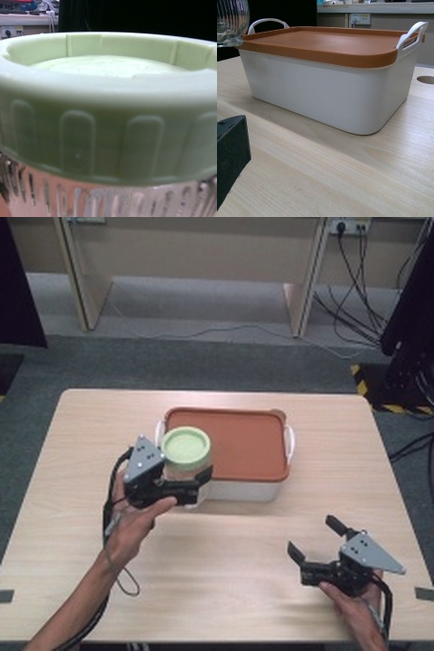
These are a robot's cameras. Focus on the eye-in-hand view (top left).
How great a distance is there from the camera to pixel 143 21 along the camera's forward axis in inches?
45.57

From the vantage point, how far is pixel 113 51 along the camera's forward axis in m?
0.146

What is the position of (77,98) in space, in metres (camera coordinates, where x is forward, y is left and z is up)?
(0.043, 0.007, 0.002)

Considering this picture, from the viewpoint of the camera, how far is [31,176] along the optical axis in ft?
0.183

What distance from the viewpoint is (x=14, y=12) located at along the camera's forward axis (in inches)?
59.51

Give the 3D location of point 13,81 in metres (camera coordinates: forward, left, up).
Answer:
(0.045, 0.023, 0.007)

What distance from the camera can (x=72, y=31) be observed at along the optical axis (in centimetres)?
140.0

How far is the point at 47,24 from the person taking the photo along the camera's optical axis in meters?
1.560

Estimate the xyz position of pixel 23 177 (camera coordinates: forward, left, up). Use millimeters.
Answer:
(58, 26, -21)

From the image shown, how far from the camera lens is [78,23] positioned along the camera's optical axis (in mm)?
1384

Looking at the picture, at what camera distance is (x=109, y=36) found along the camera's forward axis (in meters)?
0.141

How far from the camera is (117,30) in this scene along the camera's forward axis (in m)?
1.295
